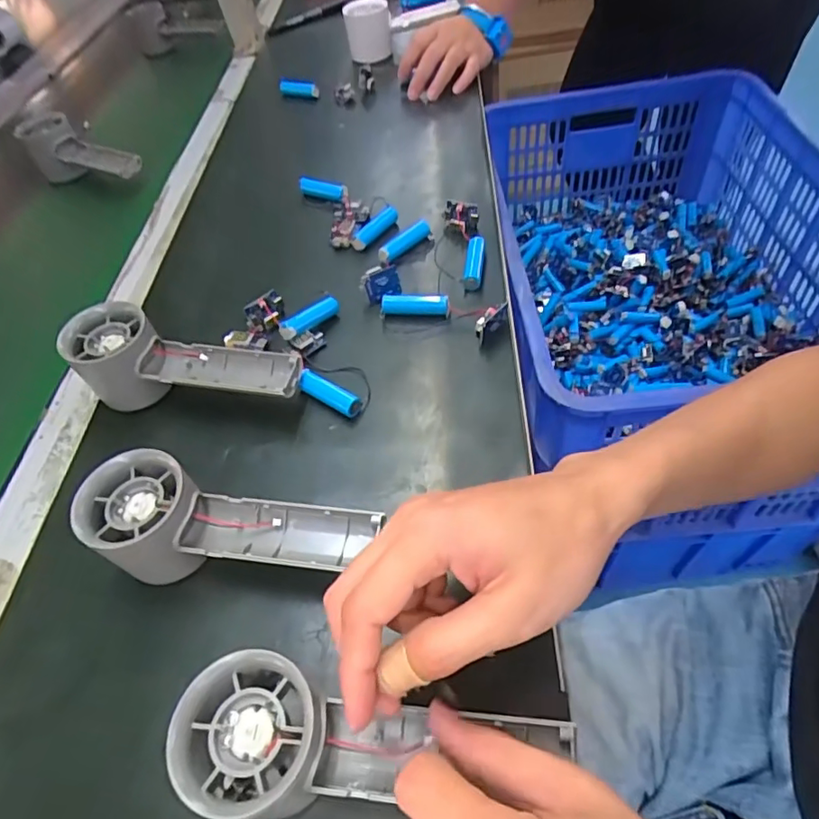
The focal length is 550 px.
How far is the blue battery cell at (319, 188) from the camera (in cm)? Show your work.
Endpoints: (298, 185), (345, 195)
True span ≈ 4.6 cm
Span in pixels = √((345 − 298)² + (195 − 185)²) = 48 px
Depth = focal length × true span ÷ span in pixels = 550 × 4.6 ÷ 48 = 52.7 cm
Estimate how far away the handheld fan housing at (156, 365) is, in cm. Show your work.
Endpoints: (63, 325), (295, 395)
True span ≈ 16.7 cm
Span in pixels = √((295 − 63)² + (395 − 325)²) = 242 px
Depth = focal length × true span ÷ span in pixels = 550 × 16.7 ÷ 242 = 38.0 cm
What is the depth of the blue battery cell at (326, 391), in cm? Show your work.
Endpoints: (300, 376), (360, 412)
True span ≈ 4.8 cm
Span in pixels = √((360 − 300)² + (412 − 376)²) = 70 px
Depth = focal length × true span ÷ span in pixels = 550 × 4.8 ÷ 70 = 37.7 cm
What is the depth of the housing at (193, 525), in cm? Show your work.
Endpoints: (75, 494), (345, 568)
True span ≈ 15.0 cm
Span in pixels = √((345 − 75)² + (568 − 494)²) = 280 px
Depth = focal length × true span ÷ span in pixels = 550 × 15.0 ÷ 280 = 29.5 cm
